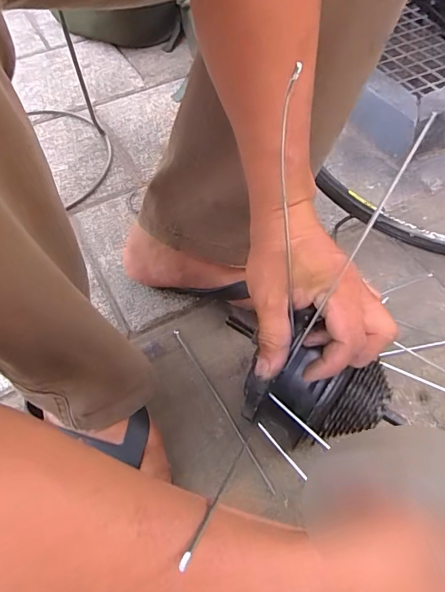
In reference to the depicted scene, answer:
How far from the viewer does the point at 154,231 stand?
0.492 m

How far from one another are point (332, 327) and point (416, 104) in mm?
581

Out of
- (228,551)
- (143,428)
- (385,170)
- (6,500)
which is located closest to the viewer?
(6,500)

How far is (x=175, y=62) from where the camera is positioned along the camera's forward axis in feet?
3.028

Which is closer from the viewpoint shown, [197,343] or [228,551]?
[228,551]

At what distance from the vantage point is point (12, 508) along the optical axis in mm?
172

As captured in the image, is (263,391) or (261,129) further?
(263,391)

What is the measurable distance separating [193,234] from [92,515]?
335 millimetres

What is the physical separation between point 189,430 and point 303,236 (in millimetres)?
252

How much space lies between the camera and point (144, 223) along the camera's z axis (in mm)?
500

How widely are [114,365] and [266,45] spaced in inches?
9.90

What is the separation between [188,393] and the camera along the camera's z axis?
492 mm

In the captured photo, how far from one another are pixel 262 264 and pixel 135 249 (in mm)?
232

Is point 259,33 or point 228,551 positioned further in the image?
point 259,33

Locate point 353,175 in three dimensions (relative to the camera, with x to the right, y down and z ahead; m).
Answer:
(0.211, -0.195, 0.703)

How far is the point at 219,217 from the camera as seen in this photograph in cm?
45.6

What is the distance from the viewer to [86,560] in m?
0.178

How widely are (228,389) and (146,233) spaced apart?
7.95 inches

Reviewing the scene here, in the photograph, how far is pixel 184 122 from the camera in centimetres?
43.0

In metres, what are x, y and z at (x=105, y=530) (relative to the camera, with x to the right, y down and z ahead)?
(-0.050, 0.100, 0.185)

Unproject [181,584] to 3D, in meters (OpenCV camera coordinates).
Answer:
(-0.018, 0.127, 0.192)

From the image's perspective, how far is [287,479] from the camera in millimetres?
438

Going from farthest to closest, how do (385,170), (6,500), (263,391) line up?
1. (385,170)
2. (263,391)
3. (6,500)
